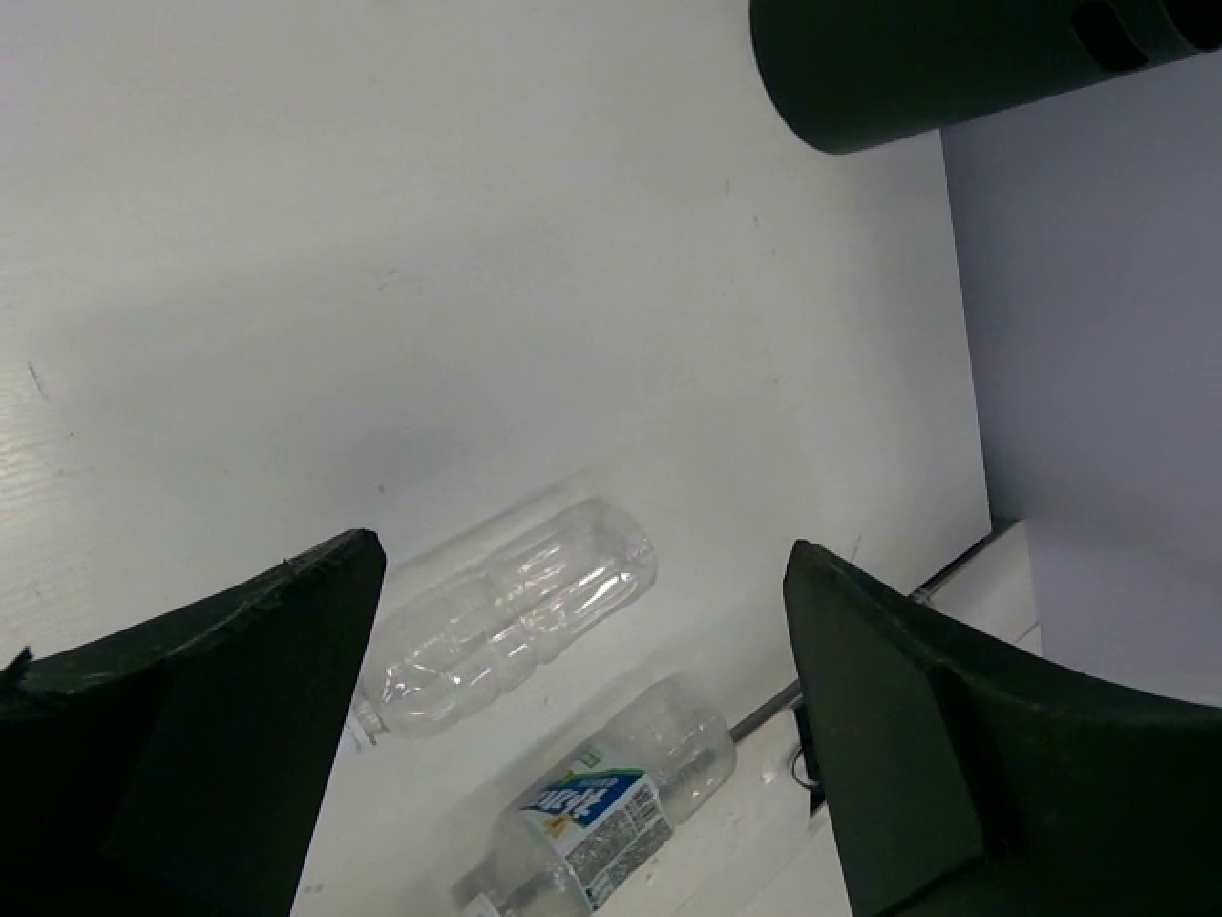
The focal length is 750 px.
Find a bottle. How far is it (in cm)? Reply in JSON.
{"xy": [613, 803], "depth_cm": 45.0}
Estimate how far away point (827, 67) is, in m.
0.52
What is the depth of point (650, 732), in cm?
51.0
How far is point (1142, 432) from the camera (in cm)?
69.1
